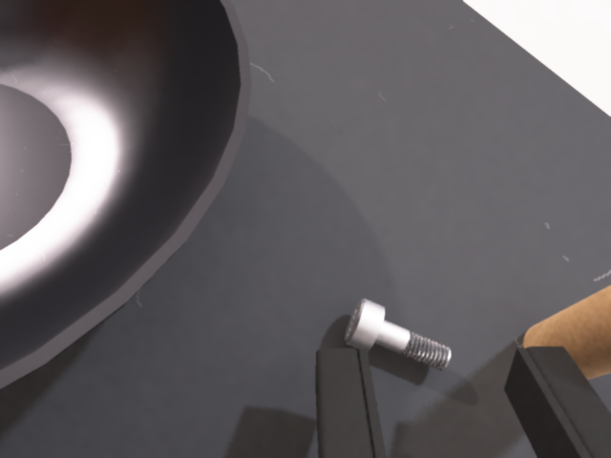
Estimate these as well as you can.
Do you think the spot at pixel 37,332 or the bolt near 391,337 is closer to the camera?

the spot at pixel 37,332

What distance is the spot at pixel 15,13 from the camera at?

approx. 172 mm

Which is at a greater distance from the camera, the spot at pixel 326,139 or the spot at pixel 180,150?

the spot at pixel 326,139

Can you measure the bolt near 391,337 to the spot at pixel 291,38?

approx. 153 mm

